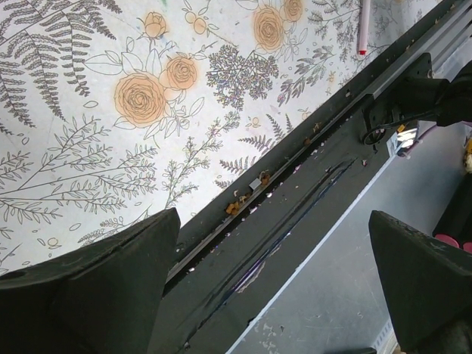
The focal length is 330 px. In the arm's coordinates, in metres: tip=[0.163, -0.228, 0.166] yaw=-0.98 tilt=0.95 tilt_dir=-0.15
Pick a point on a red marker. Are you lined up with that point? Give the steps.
Red marker: at (365, 13)
Going straight down, the gripper lands at: (139, 166)
Offset right in the picture ≈ 0.296 m
Offset up in the picture ≈ 0.160 m
Picture right, in the arm's axes = (cos(yaw), sin(yaw)) = (cos(-0.98), sin(-0.98)) = (0.557, -0.830)
Picture up, in the arm's axes = (-sin(yaw), cos(yaw)) = (0.830, 0.557)
Move = offset right · picture right + offset up · picture up = 0.296 · (0.557, -0.830) + 0.160 · (0.830, 0.557) = (0.298, -0.157) m
New position = tip + move = (0.163, -0.228) + (0.298, -0.157) = (0.461, -0.385) m
Length of the move = √(0.298² + (-0.157)²) = 0.337 m
Lined up (within 0.02 m)? 0.337 ≥ 0.02, so no
